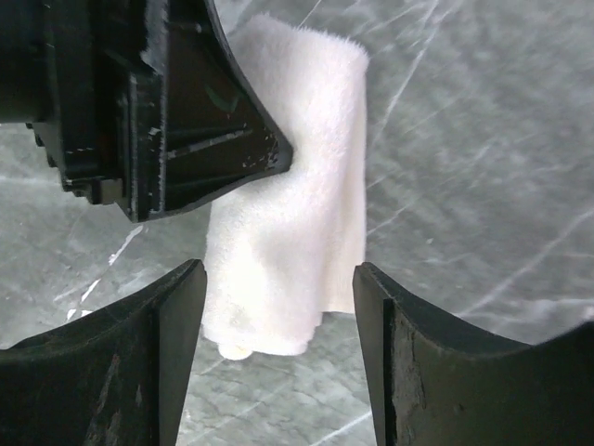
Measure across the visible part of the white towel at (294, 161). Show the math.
Actual size ≈ 16.3 cm
Endpoints: (273, 354), (310, 30)
Size in the image = √((310 - 273)² + (354 - 30)²) = 326 px
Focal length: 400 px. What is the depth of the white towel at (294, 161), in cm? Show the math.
Distance from the camera = focal length · actual size / size in the image = 400 · 16.3 / 326 = 20.0 cm
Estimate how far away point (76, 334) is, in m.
0.08
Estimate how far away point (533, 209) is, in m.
0.25
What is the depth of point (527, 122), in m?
0.25
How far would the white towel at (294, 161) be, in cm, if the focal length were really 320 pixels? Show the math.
Distance from the camera = focal length · actual size / size in the image = 320 · 16.3 / 326 = 16.0 cm
